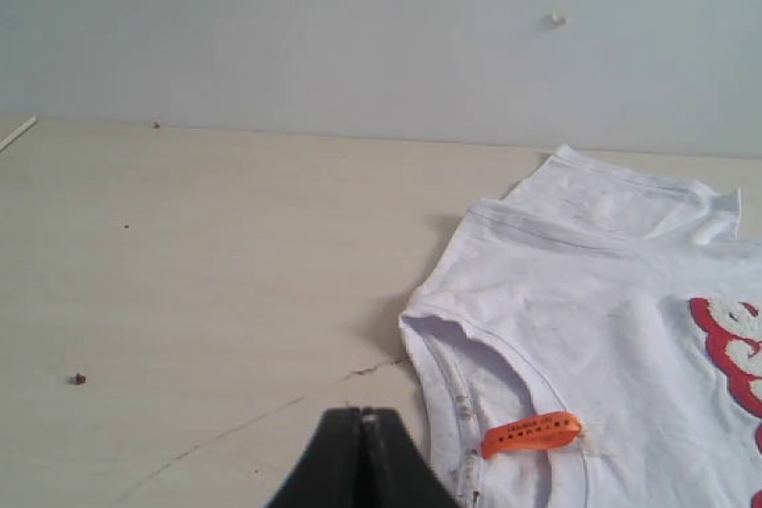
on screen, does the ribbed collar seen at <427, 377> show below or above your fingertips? Above.
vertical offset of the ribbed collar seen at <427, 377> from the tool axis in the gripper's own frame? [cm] down by 11.4
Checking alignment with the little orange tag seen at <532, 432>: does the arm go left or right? right
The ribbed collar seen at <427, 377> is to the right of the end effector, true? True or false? True.
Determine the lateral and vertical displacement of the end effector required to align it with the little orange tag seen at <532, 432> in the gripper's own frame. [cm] right by 8.6, then down by 11.3
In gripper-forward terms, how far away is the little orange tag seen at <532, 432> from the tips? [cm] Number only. 17.9
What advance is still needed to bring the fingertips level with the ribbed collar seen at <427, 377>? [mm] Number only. 237
